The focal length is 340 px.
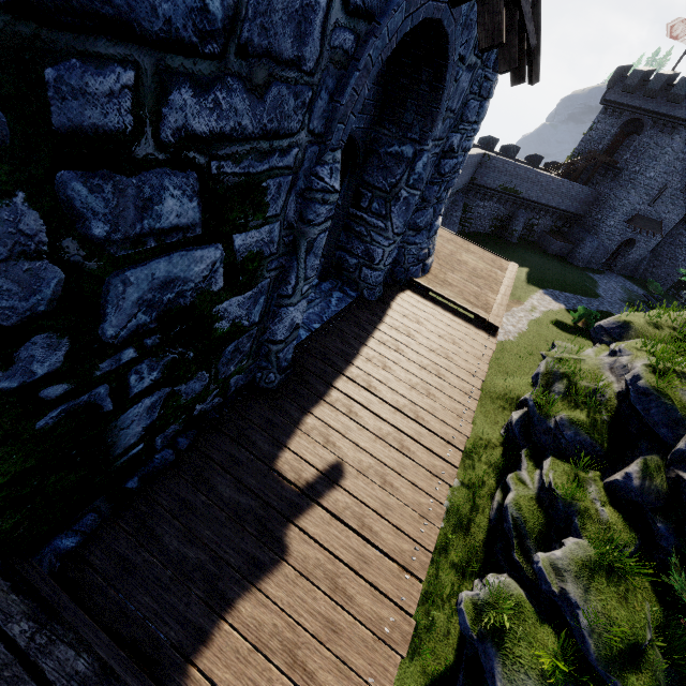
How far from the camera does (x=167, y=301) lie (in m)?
2.50

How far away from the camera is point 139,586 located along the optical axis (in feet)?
9.10

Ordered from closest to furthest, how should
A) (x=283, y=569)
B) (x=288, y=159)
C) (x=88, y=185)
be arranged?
(x=88, y=185) → (x=288, y=159) → (x=283, y=569)

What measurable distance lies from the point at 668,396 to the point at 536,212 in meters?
33.9

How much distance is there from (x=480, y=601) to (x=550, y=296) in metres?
25.7

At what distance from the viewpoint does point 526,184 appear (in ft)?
111

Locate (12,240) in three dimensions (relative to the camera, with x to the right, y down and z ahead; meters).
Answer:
(-1.44, -0.45, 1.49)

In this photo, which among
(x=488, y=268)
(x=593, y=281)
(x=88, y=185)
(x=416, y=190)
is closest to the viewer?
(x=88, y=185)

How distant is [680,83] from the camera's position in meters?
30.5

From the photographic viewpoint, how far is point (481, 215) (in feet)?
117

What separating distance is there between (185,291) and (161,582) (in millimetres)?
2405

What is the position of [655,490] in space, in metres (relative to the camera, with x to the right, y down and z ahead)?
(7.71, 3.64, 8.46)

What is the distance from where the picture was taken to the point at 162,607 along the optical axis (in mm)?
2725

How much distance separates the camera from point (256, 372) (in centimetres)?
456

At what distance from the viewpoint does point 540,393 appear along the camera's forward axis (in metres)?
12.2

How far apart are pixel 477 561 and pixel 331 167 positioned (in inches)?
421

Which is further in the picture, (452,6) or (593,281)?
(593,281)

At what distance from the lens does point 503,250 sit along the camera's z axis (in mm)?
34531

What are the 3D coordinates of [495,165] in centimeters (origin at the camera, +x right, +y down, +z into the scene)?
(1410, -1637, 3166)

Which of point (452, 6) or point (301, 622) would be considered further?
point (301, 622)

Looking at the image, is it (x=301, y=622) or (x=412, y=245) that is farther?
(x=412, y=245)

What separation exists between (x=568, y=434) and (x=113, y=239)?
1199 centimetres

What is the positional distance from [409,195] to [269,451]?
186 inches
